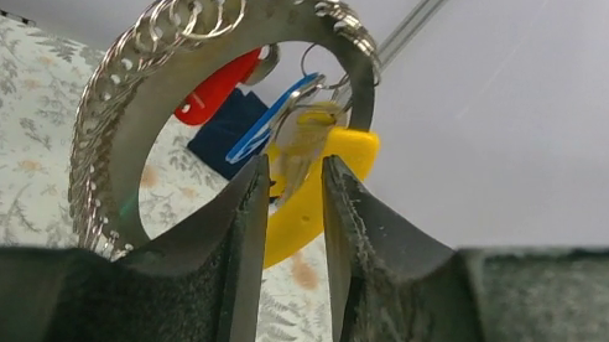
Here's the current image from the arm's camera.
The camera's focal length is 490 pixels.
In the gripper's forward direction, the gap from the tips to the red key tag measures 2 cm.
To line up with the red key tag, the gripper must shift left.
